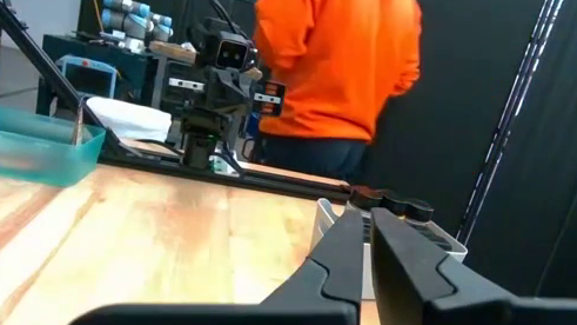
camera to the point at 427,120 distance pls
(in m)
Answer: Around 1.451 m.
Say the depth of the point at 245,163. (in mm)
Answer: Around 918 mm.
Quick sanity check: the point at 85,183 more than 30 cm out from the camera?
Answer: Yes.
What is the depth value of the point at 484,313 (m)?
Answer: Around 0.042 m.
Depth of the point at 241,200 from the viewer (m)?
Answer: Around 0.709 m.
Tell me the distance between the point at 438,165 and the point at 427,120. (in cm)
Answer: Around 19.6 cm.
